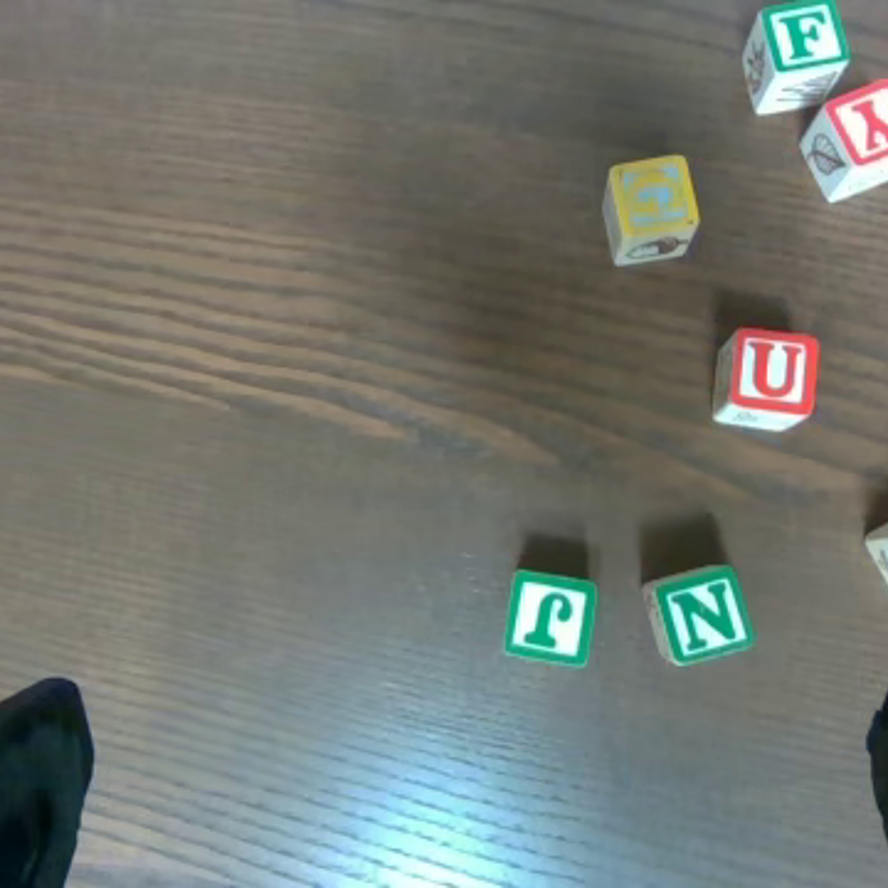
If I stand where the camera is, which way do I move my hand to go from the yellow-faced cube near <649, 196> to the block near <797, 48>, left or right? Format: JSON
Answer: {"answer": "right"}
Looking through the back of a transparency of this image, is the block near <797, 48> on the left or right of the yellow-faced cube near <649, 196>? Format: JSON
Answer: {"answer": "left"}
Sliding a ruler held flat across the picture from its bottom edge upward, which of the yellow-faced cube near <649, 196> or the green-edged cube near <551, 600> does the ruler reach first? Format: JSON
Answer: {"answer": "the green-edged cube"}
